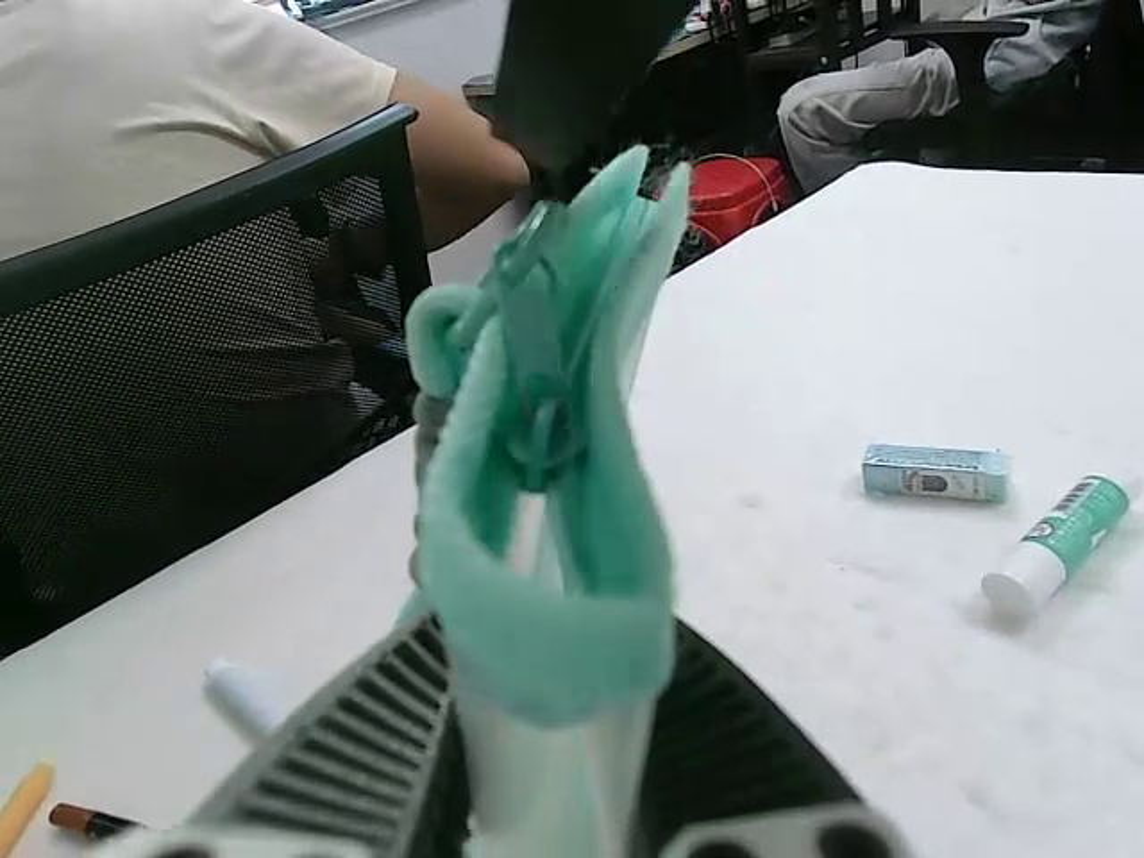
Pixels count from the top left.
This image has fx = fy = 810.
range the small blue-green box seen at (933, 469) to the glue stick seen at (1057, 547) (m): 0.058
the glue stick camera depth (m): 0.291
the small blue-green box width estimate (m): 0.021
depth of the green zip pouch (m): 0.107
